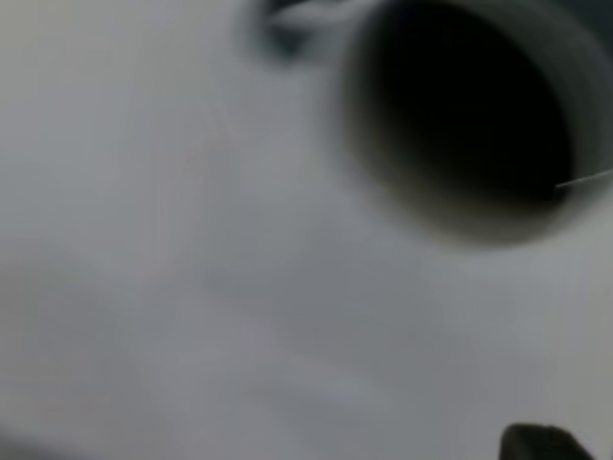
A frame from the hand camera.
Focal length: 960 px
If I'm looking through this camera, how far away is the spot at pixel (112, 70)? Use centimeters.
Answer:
43.8cm
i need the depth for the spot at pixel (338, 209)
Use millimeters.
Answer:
416mm
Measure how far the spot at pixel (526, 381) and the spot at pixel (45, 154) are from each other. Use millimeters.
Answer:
264mm
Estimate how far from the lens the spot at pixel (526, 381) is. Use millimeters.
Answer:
418mm
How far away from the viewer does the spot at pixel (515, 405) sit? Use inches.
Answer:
16.9in
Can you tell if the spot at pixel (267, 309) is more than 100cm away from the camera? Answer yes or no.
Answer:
no
